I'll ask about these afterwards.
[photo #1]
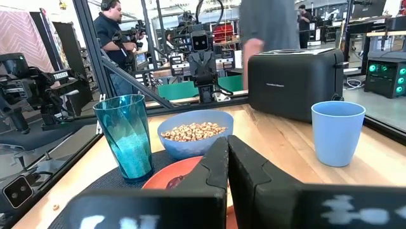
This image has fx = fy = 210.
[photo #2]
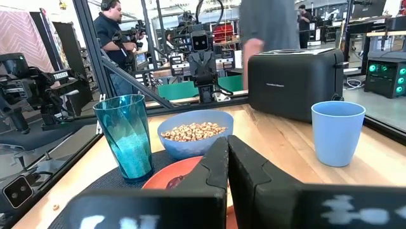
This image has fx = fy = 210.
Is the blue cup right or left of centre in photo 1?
Right
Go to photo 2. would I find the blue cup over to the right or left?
Right
